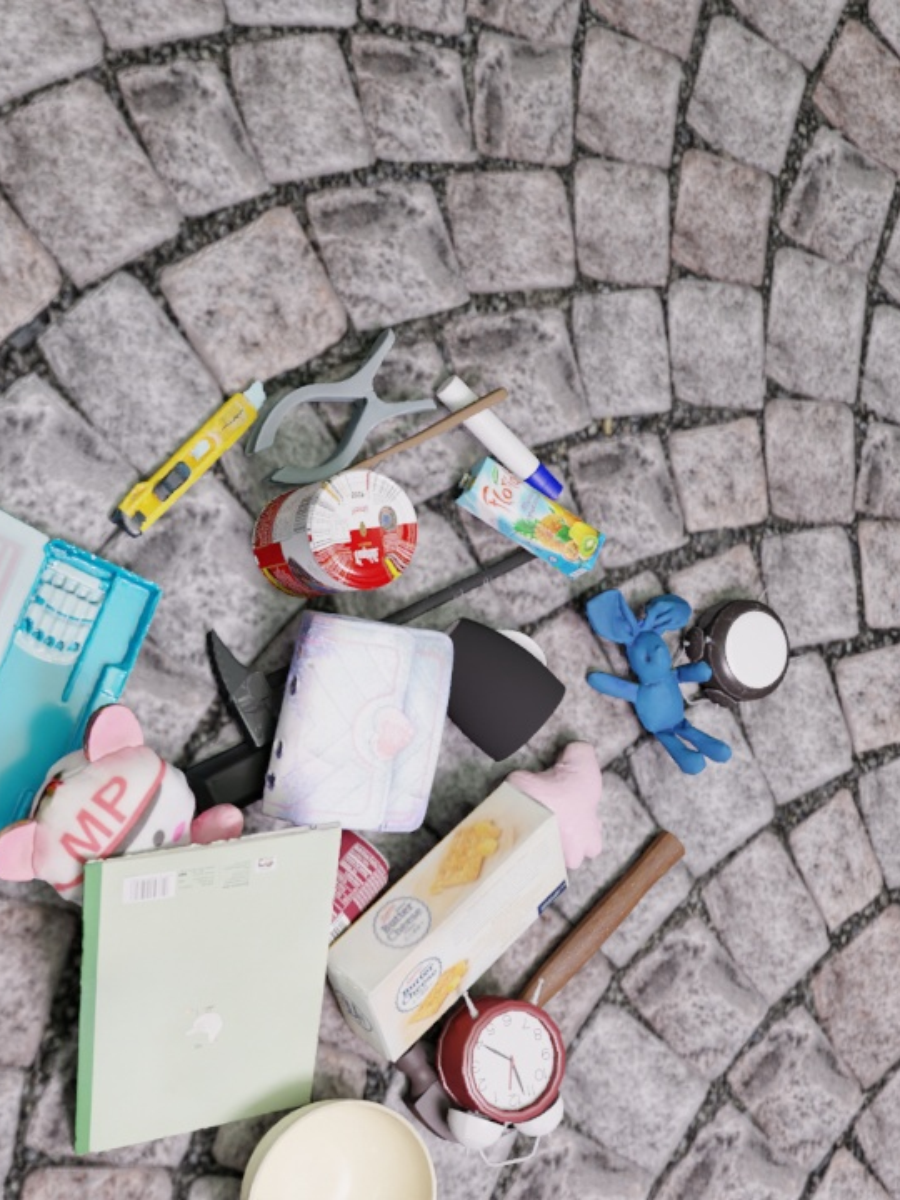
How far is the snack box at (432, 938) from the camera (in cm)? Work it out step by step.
Endpoints: (554, 815), (347, 1022)
Actual size ≈ 22.6 cm
Apparent size = sqrt((554 - 347)^2 + (1022 - 815)^2) = 293 px
Focal length ≈ 1530 px
Distance = focal length * actual size / apparent size = 1530 * 22.6 / 293 = 118.0 cm
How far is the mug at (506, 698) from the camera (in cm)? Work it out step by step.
Endpoints: (498, 630), (498, 761)
Actual size ≈ 10.6 cm
Apparent size = 761 - 630 = 131 px
Distance = focal length * actual size / apparent size = 1530 * 10.6 / 131 = 123.8 cm
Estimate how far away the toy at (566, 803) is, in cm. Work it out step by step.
Endpoints: (515, 770), (580, 867)
Actual size ≈ 9.6 cm
Apparent size = sqrt((580 - 515)^2 + (867 - 770)^2) = 117 px
Distance = focal length * actual size / apparent size = 1530 * 9.6 / 117 = 125.5 cm
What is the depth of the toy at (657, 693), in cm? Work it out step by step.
Endpoints: (621, 592), (681, 770)
Actual size ≈ 16.0 cm
Apparent size = sqrt((681 - 621)^2 + (770 - 592)^2) = 188 px
Distance = focal length * actual size / apparent size = 1530 * 16.0 / 188 = 130.2 cm
